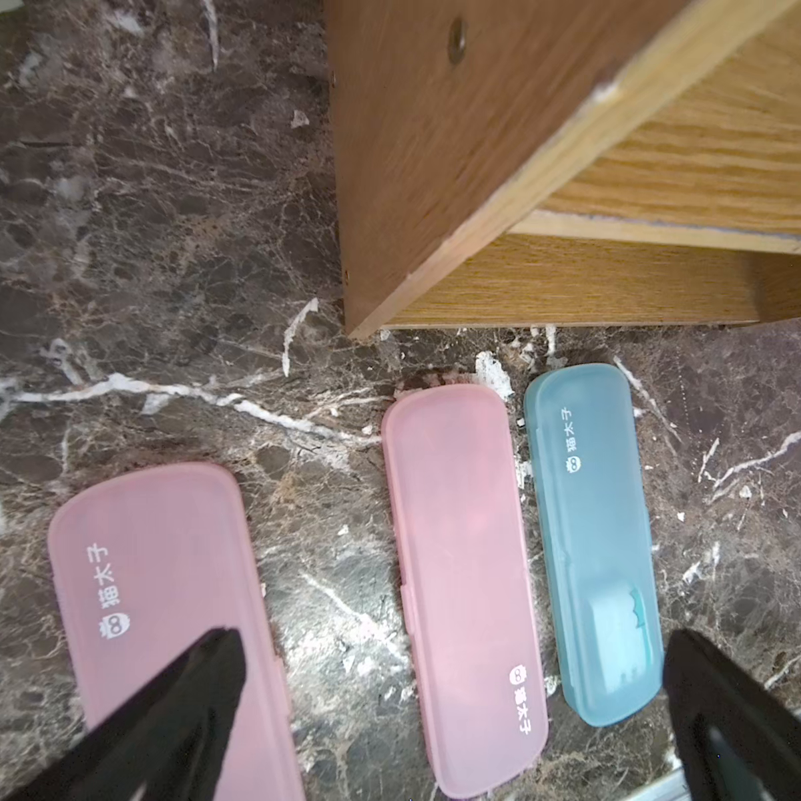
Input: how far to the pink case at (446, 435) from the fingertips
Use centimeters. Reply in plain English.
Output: Something like 16.1 cm.
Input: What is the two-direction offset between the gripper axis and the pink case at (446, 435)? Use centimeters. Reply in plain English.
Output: Go 0.3 cm left and 4.3 cm down.
